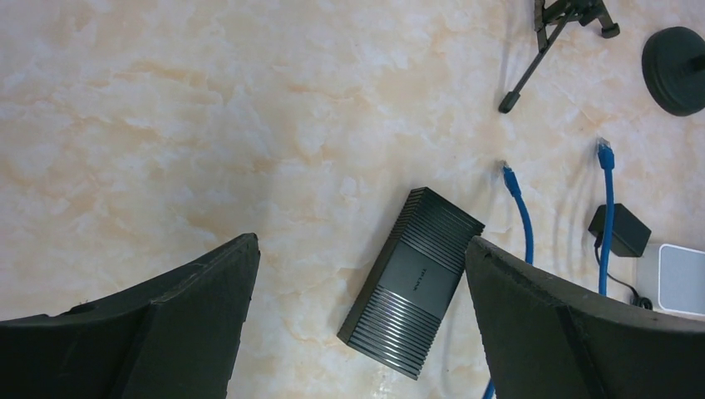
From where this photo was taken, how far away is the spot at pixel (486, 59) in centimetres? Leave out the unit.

36.1

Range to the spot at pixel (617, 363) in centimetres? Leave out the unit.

6.2

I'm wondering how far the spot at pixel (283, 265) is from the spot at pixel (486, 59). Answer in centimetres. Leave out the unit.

28.1

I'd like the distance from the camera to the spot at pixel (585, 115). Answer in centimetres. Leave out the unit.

39.2

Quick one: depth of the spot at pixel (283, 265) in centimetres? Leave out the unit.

28.1

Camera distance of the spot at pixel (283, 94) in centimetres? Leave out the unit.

29.6

